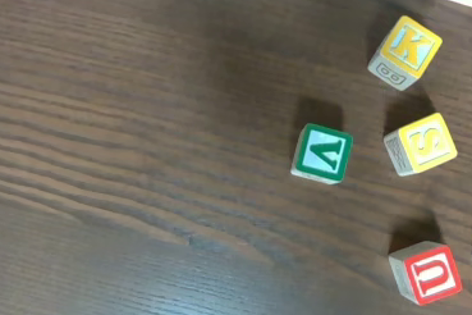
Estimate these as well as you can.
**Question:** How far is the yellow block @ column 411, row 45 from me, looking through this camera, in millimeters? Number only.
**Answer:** 260

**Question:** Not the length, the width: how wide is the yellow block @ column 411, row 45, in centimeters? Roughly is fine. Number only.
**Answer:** 3

